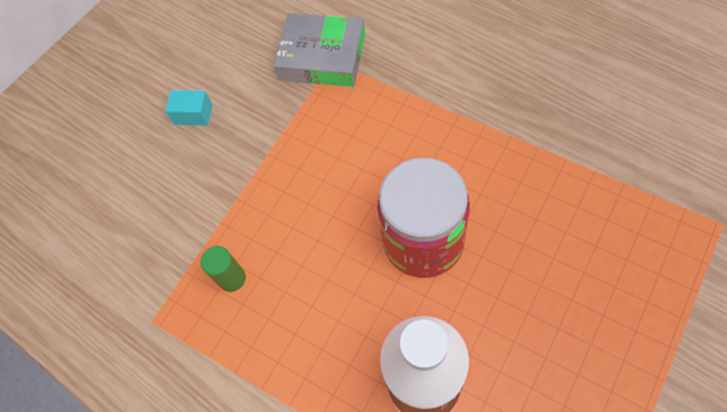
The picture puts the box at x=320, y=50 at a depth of 27.0 in.
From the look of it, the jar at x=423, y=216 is 20.0 in from the camera.
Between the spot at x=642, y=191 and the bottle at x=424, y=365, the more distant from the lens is the spot at x=642, y=191.
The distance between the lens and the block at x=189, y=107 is 26.4 in.
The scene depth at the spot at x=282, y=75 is 27.4 in.
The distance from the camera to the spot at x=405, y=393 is 16.9 in.
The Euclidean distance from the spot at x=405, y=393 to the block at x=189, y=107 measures 15.7 in.
